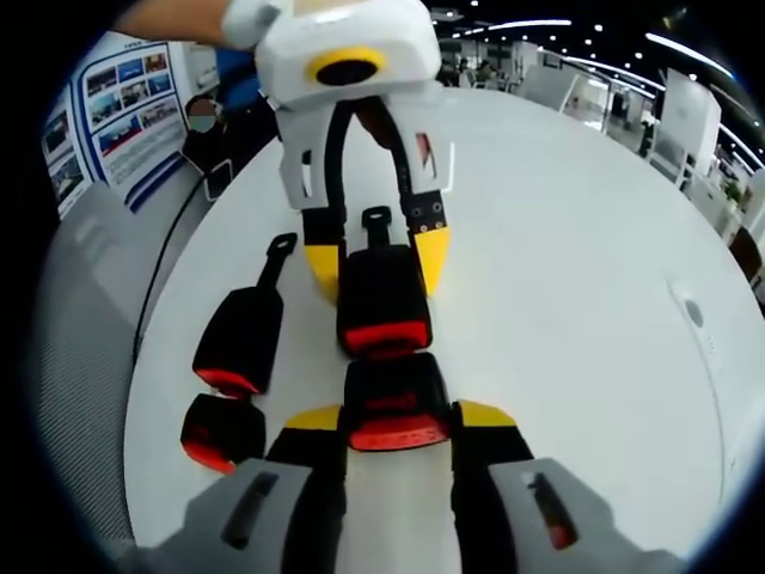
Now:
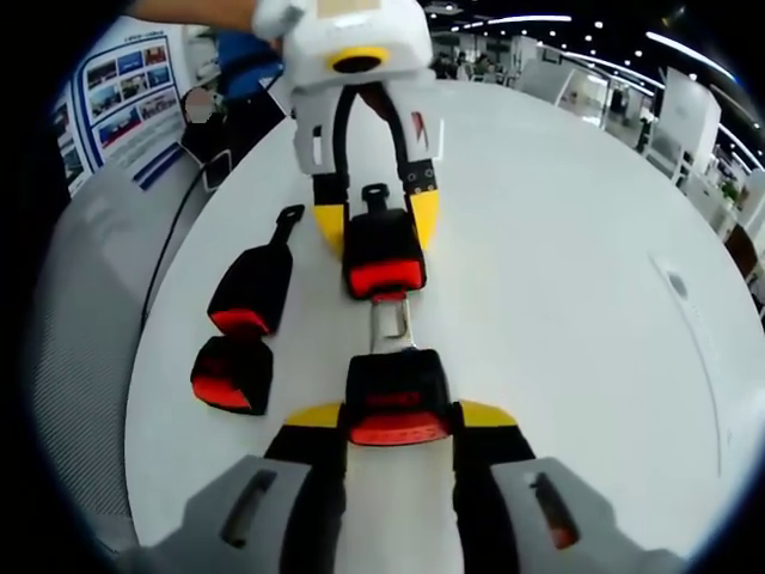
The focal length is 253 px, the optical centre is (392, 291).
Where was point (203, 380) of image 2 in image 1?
[193, 444]
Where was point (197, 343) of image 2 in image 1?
[188, 392]
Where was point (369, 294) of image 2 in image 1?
[367, 351]
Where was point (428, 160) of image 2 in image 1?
[436, 192]
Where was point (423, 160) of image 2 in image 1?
[430, 192]
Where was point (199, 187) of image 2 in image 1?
[199, 195]
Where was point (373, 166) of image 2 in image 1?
[375, 186]
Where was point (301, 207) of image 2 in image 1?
[294, 237]
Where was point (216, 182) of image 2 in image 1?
[217, 192]
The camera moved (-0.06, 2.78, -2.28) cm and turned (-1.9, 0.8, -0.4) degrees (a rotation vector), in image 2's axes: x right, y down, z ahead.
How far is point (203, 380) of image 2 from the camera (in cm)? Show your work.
Match in image 1: (193, 444)
Lens distortion: too large to triangulate
Depth by eye ~ 10.9 cm
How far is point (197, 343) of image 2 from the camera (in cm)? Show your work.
Match in image 1: (188, 392)
Lens distortion: too large to triangulate
Depth by eye ~ 15.9 cm
